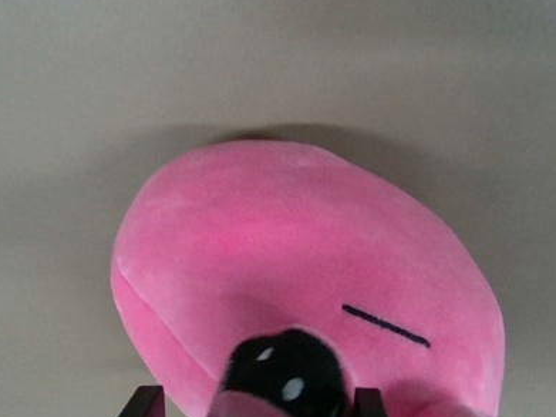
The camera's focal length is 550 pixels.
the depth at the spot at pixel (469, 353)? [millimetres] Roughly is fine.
177
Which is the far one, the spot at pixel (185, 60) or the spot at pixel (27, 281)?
spot at pixel (27, 281)
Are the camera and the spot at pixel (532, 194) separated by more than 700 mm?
no
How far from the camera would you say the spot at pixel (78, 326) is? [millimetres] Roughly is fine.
337
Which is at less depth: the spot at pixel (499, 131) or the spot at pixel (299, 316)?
spot at pixel (299, 316)
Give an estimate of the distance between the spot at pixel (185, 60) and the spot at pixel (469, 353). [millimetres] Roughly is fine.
188
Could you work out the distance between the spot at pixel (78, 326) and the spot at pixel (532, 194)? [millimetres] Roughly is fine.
277
